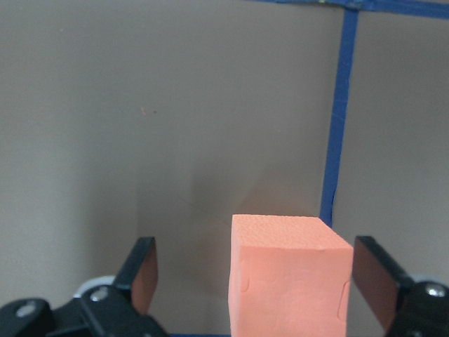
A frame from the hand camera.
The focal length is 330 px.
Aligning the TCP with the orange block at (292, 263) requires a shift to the right.
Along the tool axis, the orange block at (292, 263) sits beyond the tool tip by 1 centimetre.
